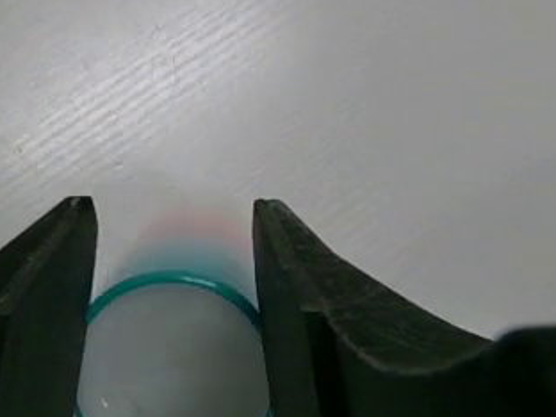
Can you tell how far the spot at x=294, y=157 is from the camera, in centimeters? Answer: 31.9 centimeters
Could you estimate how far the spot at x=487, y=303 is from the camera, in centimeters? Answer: 33.8 centimeters
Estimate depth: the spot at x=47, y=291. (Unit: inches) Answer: 3.9 inches
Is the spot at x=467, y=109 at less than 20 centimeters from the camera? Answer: no
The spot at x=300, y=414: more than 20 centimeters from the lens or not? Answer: no
